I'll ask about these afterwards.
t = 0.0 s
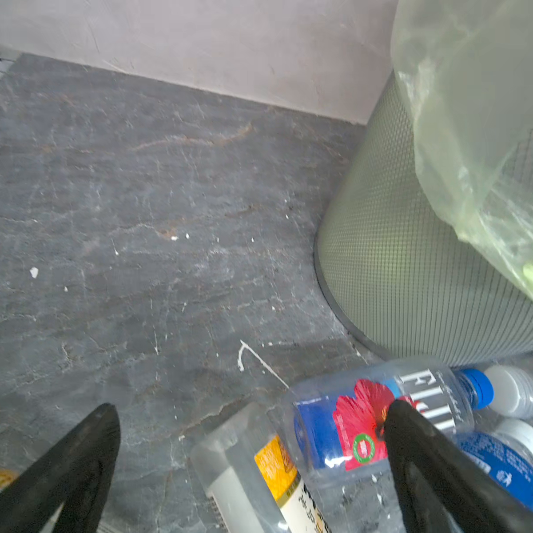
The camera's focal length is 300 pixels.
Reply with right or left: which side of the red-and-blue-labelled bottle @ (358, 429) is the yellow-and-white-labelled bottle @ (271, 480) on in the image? Left
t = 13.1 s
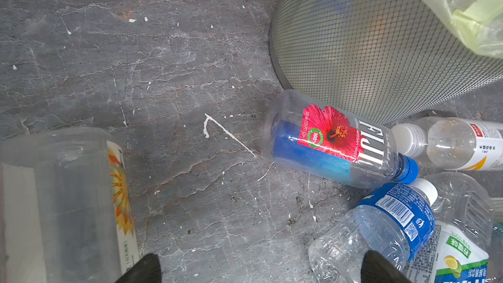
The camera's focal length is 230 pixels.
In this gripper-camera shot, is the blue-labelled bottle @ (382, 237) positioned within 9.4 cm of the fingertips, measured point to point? No
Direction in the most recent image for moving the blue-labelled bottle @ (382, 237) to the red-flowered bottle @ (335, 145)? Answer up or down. Up
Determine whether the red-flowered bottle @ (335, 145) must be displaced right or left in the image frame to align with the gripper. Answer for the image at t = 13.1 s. Left
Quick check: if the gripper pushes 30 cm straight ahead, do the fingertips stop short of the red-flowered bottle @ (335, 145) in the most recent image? No
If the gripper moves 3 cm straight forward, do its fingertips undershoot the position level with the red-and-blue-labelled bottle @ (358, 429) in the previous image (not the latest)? Yes
